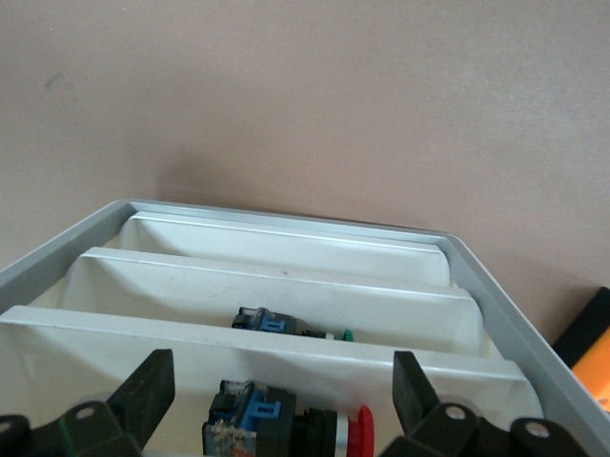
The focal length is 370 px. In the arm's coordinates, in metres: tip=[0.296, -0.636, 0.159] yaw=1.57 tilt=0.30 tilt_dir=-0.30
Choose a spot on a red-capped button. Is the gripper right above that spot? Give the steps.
Red-capped button: at (286, 429)
Going straight down, the gripper lands at: (287, 358)
Offset right in the image ≈ 0.000 m
Offset up in the image ≈ -0.027 m
Image right, in the arm's axes = (cos(yaw), sin(yaw)) = (cos(1.57), sin(1.57)) = (0.001, 1.000)
Image up, in the arm's axes = (-sin(yaw), cos(yaw)) = (-1.000, 0.001)
Move = offset right * image right + offset up * image up = 0.000 * (0.001, 1.000) + (-0.027) * (-1.000, 0.001) = (0.027, 0.000) m
Target = tip + move = (0.296, -0.636) + (0.027, 0.000) = (0.323, -0.636) m
Length of the move = sqrt(0.027^2 + 0.000^2) = 0.027 m
Lined up (within 0.02 m)? 0.027 >= 0.02, so no
